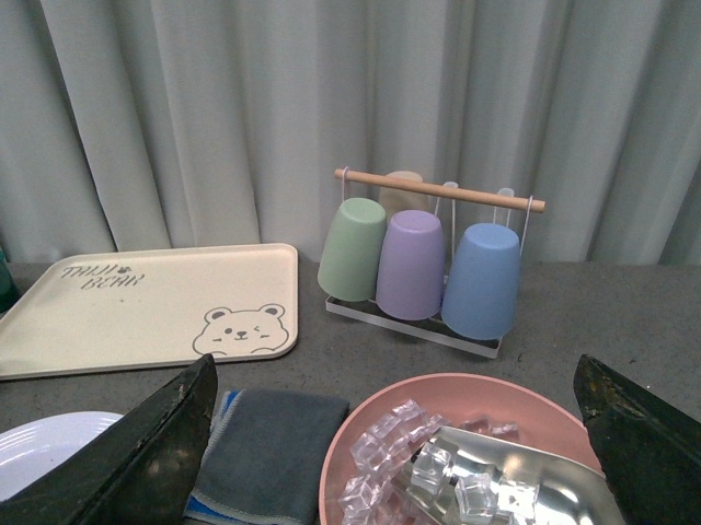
Depth-wise, along the approach, the plate seen at (45,448) lies in front of the fingers by 0.18 meters.
The plate seen at (45,448) lies to the gripper's left.
For the jaws to point directly at the plate seen at (45,448), the camera frame direction is down.
